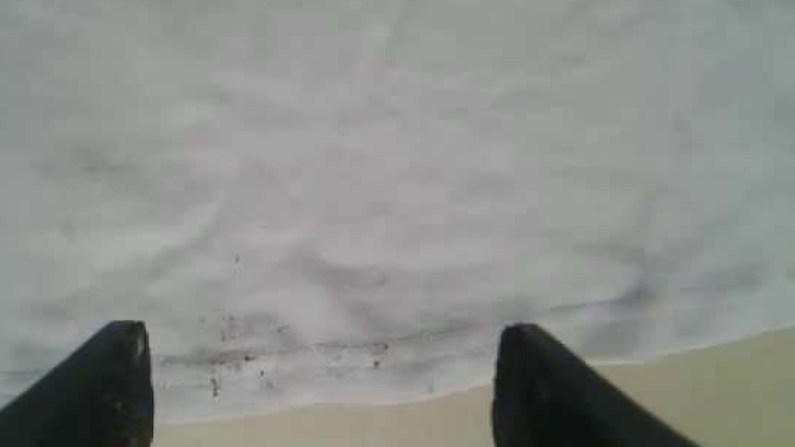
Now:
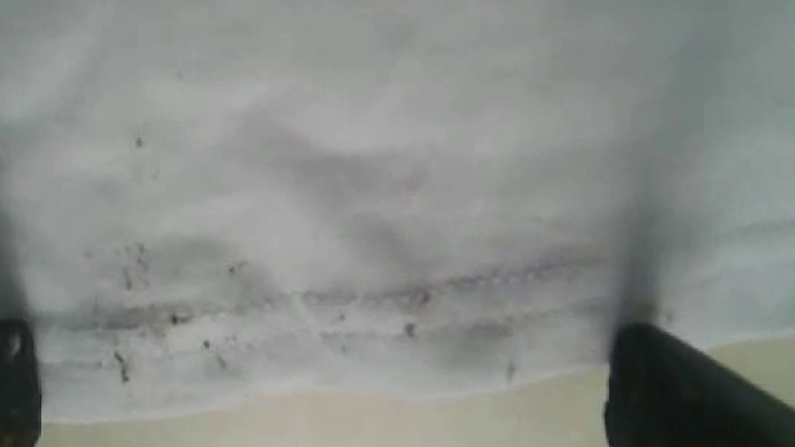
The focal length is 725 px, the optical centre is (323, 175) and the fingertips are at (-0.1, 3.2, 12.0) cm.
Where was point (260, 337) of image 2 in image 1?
[292, 368]
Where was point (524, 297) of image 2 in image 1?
[437, 347]
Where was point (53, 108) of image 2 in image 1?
[192, 242]
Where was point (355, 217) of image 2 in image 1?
[348, 301]
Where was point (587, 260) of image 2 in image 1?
[473, 326]
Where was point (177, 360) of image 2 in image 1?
[245, 382]
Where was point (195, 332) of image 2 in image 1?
[257, 366]
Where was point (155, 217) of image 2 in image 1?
[240, 300]
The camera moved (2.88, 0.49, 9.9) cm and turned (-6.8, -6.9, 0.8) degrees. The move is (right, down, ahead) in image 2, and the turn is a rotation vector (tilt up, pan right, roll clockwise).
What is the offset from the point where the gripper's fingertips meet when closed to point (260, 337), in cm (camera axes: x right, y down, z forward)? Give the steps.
In image 1: (292, 368)
Lens distortion: small
With the camera's turn undone = (292, 368) rotated by (6.8, 6.9, -0.8) degrees = (381, 278)
Disparity in x = 381 - 260 = 121 px
Pixels from centre = 381 - 323 = 58 px
Depth = (focal length * move right - pixels from centre * move ahead) / disparity = (725 * 2.88 - 58 * 9.9) / 121 = (2088 - 574.2) / 121 = 1513.8 / 121 = 12.5 cm
Right of the camera = (x - centre x) * depth / focal length = (260 - 323) * 12.5 / 725 = -1.1 cm
Down from the camera = (y - centre y) * depth / focal length = (337 - 175) * 12.5 / 725 = 2.8 cm
Offset = (right, down, depth) - fingertips = (-1.1, 2.8, 12.5) - (-0.1, 3.2, 12.0) = (-1.0, -0.4, 0.5) cm
Between the fingers? maybe
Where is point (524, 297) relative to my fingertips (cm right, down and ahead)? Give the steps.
In image 1: (437, 347)
Lens distortion: small
With the camera's turn undone = (437, 347) rotated by (6.8, 6.9, -0.8) degrees = (527, 259)
Disparity in y = 259 - 297 = -38 px
Pixels from centre = 259 - 175 = 84 px
Depth = (focal length * move down - pixels from centre * move ahead) / disparity = (725 * 0.49 - 84 * 9.9) / (-38) = (355.25 - 831.6) / (-38) = -476.35 / (-38) = 12.5 cm
Right of the camera = (x - centre x) * depth / focal length = (524 - 323) * 12.5 / 725 = 3.5 cm
Down from the camera = (y - centre y) * depth / focal length = (297 - 175) * 12.5 / 725 = 2.1 cm
Offset = (right, down, depth) - fingertips = (3.5, 2.1, 12.5) - (-0.1, 3.2, 12.0) = (3.6, -1.1, 0.5) cm
Between the fingers? maybe
